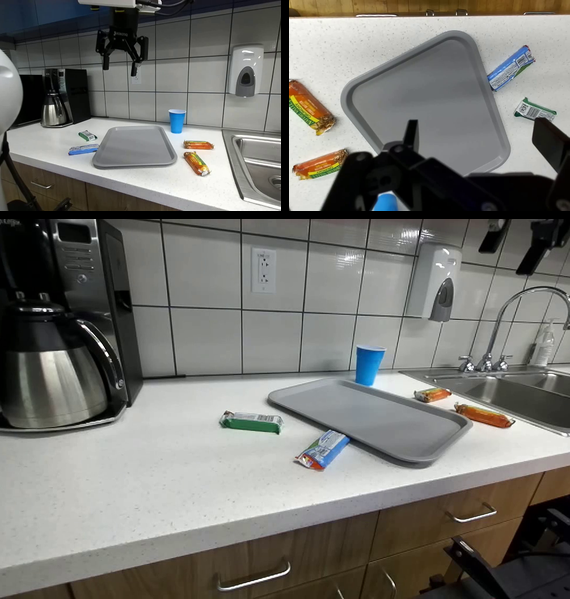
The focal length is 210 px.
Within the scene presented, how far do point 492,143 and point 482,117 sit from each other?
0.10 meters

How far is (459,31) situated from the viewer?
0.42m

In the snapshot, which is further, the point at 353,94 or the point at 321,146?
the point at 321,146

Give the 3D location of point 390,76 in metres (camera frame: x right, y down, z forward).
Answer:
(-0.080, -0.061, 0.446)

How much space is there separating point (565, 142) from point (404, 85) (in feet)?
1.22

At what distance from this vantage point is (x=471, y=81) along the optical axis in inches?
19.29

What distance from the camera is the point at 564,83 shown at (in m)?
0.55

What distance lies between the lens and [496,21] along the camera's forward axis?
44.2cm

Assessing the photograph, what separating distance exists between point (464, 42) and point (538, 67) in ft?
0.69

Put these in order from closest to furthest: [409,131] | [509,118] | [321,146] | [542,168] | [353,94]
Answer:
[409,131] < [353,94] < [321,146] < [509,118] < [542,168]

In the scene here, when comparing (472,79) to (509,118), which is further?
(509,118)

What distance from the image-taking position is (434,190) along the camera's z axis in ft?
0.27

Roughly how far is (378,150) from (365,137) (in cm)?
4.4

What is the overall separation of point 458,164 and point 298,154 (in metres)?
0.39

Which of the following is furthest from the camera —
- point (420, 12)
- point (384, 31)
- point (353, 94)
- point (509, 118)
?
point (420, 12)

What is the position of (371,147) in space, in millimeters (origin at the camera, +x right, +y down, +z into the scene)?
(-139, 100, 514)

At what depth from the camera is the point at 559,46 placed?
500 mm

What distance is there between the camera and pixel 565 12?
55.15 inches

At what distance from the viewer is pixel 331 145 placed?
49.0 cm

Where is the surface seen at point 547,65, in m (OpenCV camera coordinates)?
(0.290, -0.099, 0.515)

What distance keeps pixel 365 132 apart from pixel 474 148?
0.29 metres

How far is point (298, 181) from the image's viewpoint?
0.51 metres

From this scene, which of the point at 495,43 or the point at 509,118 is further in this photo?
the point at 509,118
